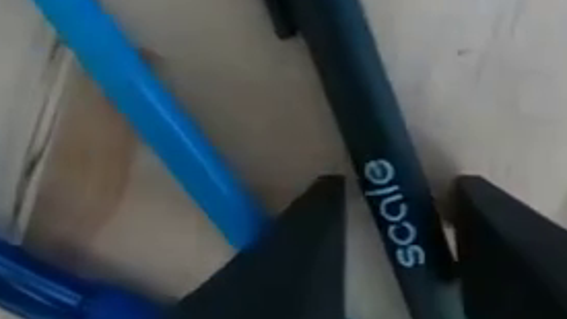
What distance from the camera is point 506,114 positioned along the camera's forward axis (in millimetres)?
101

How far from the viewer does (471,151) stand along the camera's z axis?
0.102m

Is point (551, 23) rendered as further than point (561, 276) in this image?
Yes

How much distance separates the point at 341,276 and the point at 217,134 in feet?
0.095

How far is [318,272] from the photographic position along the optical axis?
75mm

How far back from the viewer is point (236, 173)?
0.340ft

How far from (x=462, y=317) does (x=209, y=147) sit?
0.047 m

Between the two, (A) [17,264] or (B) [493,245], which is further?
(A) [17,264]

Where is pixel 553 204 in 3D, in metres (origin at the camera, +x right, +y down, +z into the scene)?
(0.043, 0.007, 0.105)

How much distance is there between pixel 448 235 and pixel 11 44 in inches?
2.81

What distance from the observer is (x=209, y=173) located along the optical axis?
3.93 inches

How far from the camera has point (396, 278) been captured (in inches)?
4.07

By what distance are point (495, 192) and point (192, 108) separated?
0.046 m

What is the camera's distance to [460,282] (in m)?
0.100

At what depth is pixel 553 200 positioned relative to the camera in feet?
0.343

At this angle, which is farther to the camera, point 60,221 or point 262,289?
point 60,221

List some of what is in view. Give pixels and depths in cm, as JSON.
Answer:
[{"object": "slim black pen", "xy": [353, 99], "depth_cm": 9.4}, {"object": "blue pens", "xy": [46, 9], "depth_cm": 9.4}]

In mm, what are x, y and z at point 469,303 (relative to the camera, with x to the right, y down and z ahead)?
(27, 21, 98)
